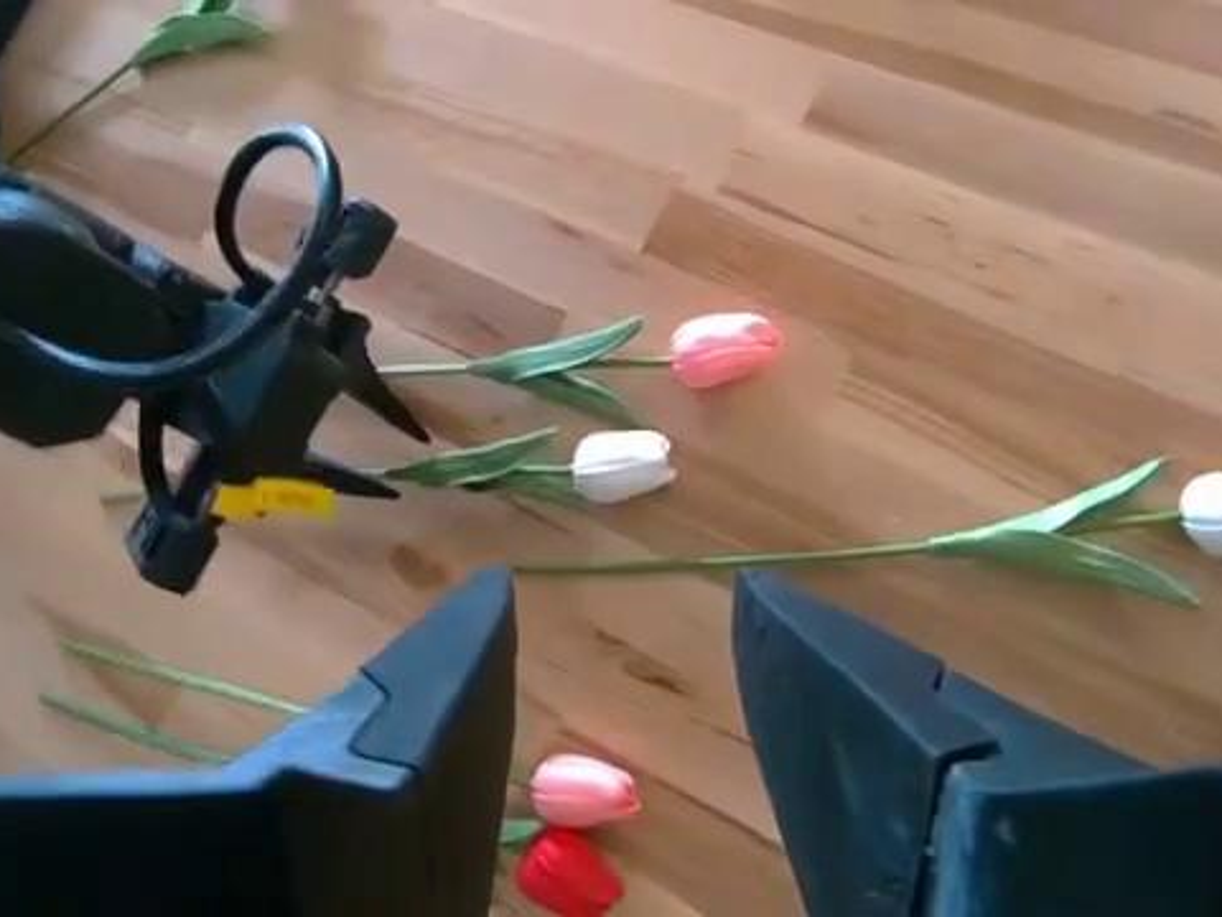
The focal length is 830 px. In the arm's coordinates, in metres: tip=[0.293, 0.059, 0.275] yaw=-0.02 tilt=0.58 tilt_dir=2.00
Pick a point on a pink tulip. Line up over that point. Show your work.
Pink tulip: at (584, 793)
Going straight down, the gripper lands at: (758, 594)
Gap right in the image: about -0.074 m
Gap up in the image: about -0.086 m
Image right, in the arm's axes = (cos(yaw), sin(yaw)) = (cos(-0.02), sin(-0.02)) = (1.000, -0.020)
Image up, in the arm's axes = (-sin(yaw), cos(yaw)) = (0.020, 1.000)
Move = gap right * image right + gap up * image up = -0.074 * (1.000, -0.020) + (-0.086) * (0.020, 1.000) = (-0.076, -0.085) m
New position = tip + move = (0.293, 0.059) + (-0.076, -0.085) = (0.217, -0.026) m
Distance to move = sqrt((-0.076)^2 + (-0.085)^2) = 0.114 m
Already lined up (within 0.02 m)? 0.114 >= 0.02, so no
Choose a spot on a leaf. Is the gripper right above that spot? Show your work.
Leaf: at (1047, 551)
Going straight down, the gripper lands at: (758, 594)
Gap right in the image: about 0.122 m
Gap up in the image: about 0.018 m
Image right, in the arm's axes = (cos(yaw), sin(yaw)) = (cos(-0.02), sin(-0.02)) = (1.000, -0.020)
Image up, in the arm's axes = (-sin(yaw), cos(yaw)) = (0.020, 1.000)
Move = gap right * image right + gap up * image up = 0.122 * (1.000, -0.020) + 0.018 * (0.020, 1.000) = (0.122, 0.016) m
New position = tip + move = (0.293, 0.059) + (0.122, 0.016) = (0.415, 0.075) m
Distance to move = sqrt(0.122^2 + 0.016^2) = 0.123 m
Lined up (within 0.02 m)? 0.123 >= 0.02, so no
